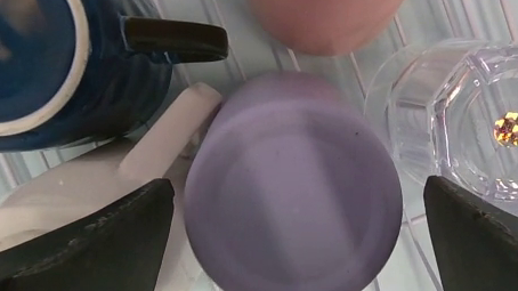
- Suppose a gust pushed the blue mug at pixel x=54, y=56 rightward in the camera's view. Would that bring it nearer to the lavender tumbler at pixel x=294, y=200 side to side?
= yes
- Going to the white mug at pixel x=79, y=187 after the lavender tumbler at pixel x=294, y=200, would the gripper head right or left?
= left
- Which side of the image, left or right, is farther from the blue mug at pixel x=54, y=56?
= right
